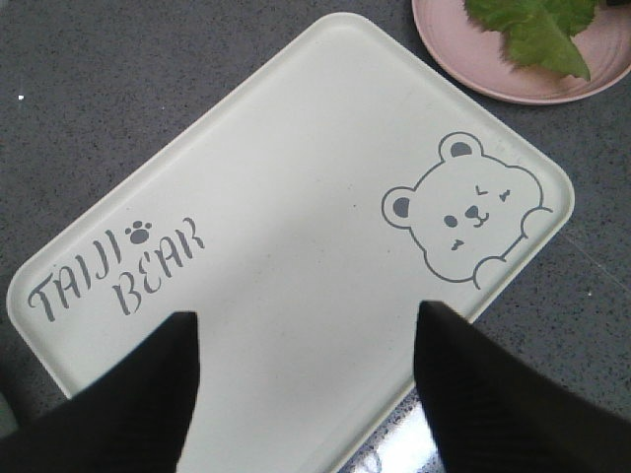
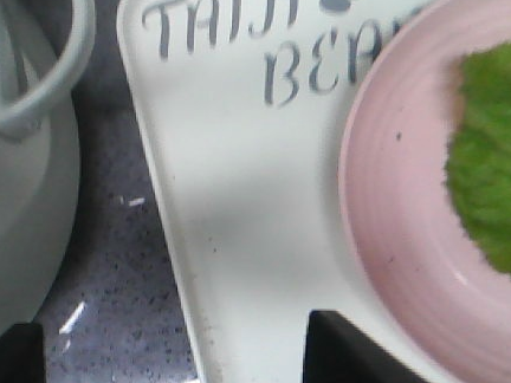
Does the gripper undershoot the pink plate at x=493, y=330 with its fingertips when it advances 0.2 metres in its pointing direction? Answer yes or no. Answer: No.
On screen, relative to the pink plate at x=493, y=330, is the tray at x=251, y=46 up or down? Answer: Up.
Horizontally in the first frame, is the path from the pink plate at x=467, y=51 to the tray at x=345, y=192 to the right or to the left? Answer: Left.
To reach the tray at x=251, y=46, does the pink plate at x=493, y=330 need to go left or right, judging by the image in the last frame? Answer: Left.
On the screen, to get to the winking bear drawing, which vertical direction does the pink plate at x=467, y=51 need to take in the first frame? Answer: Down.
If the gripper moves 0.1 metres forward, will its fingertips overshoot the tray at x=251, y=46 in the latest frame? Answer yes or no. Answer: No.
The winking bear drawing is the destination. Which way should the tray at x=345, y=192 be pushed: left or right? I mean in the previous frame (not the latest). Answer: Right.
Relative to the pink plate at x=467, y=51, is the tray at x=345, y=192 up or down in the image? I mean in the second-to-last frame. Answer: Down.
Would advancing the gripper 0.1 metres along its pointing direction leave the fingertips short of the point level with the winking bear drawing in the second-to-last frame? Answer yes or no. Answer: Yes.
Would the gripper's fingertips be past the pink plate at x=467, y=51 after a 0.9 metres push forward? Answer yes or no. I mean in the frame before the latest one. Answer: Yes.
